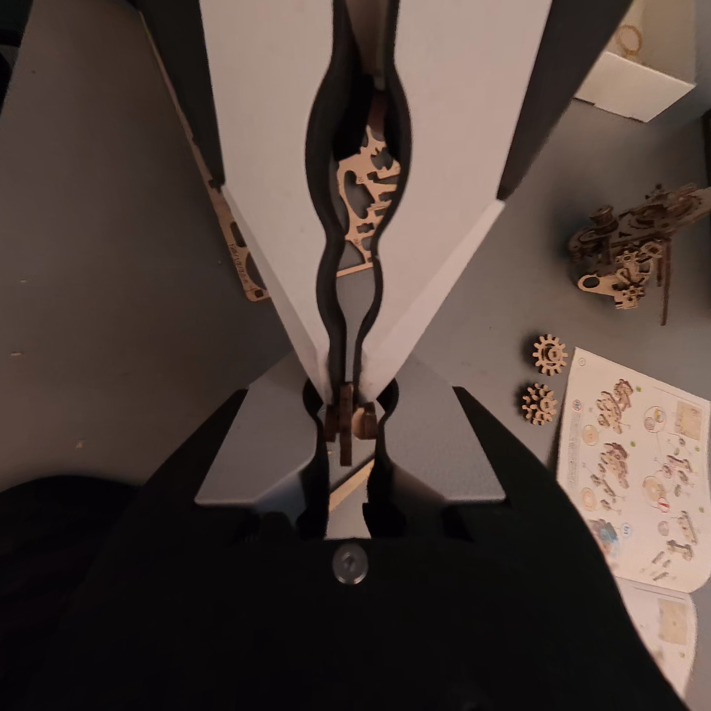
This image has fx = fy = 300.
### The instruction booklet at (634,481) is how far from the camera in cm?
22.1 cm.

### Tell me the distance between the camera and the half-built model at (631,250). (in cm)
19.6 cm.

### Need depth of point (700,571) from the camera. (in cm)
21.9 cm.

### Depth of point (46,418) from the viewer in cm?
15.3 cm.

